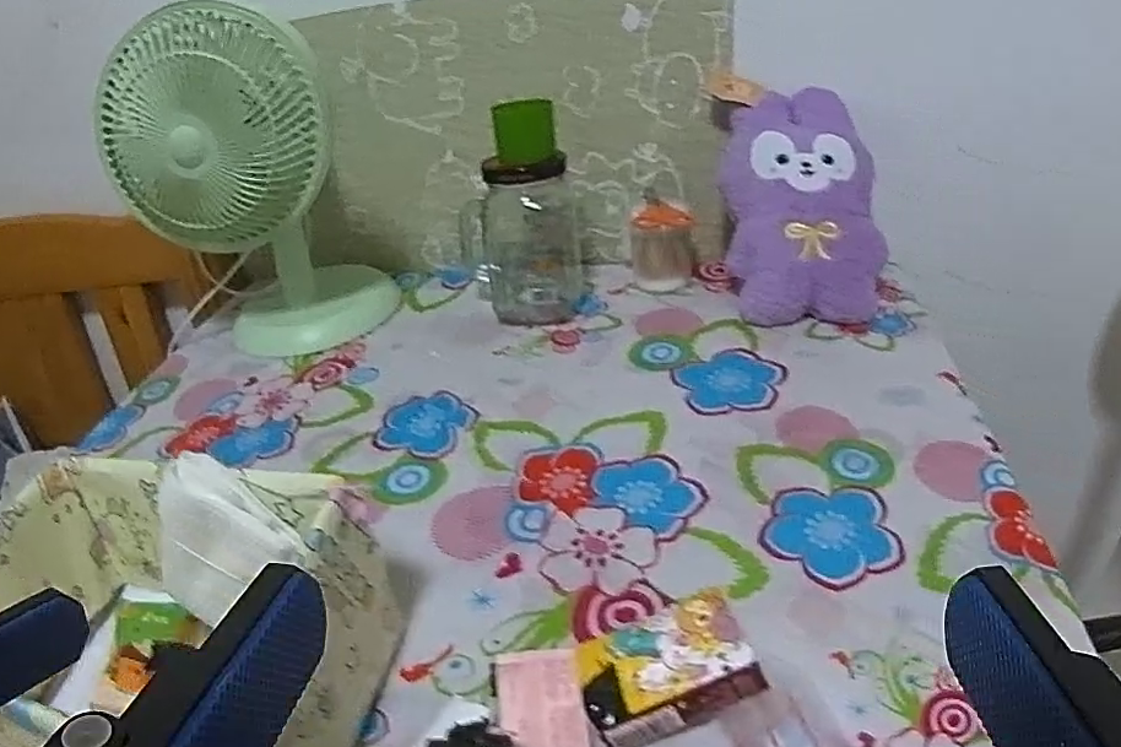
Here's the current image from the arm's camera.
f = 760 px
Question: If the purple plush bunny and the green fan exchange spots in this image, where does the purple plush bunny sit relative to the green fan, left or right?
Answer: left

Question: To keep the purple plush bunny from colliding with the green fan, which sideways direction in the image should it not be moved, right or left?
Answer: left

